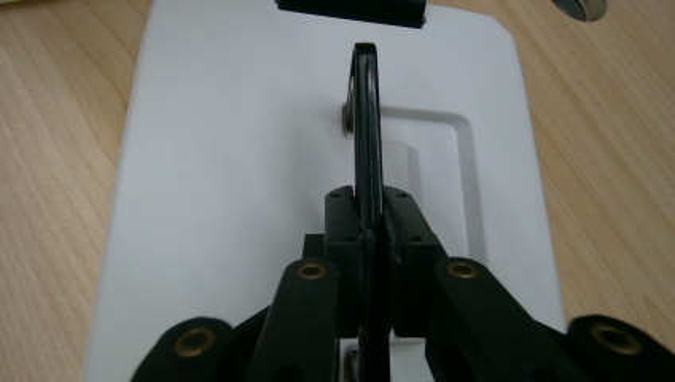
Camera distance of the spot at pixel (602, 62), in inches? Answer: approximately 8.8 in
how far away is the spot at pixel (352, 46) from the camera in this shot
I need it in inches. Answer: approximately 6.1 in
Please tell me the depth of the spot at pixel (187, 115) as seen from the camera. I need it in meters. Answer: approximately 0.134 m
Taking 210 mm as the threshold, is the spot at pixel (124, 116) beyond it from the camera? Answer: no
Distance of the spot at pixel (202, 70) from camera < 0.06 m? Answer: no
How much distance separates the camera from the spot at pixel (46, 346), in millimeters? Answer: approximately 128 mm
